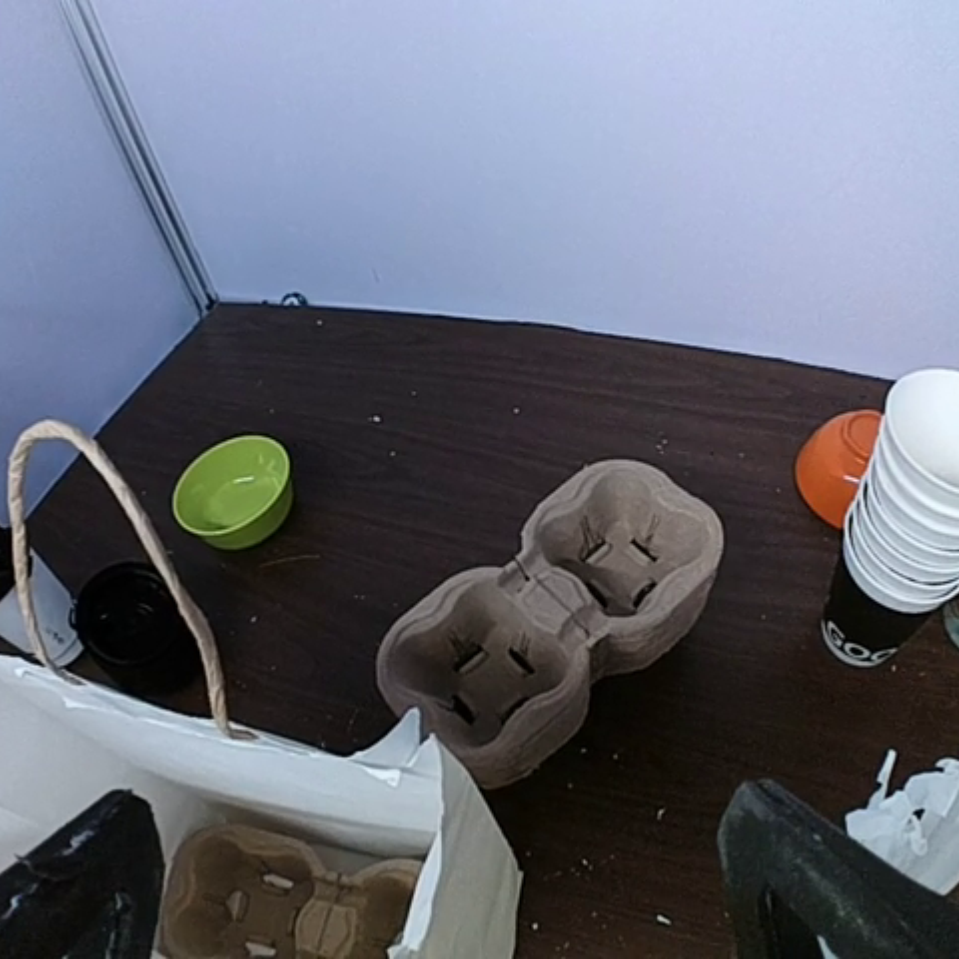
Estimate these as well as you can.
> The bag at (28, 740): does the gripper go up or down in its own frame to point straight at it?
down
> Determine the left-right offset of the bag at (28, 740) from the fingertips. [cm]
left: 17.3 cm
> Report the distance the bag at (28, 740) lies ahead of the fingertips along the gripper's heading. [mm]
111 mm
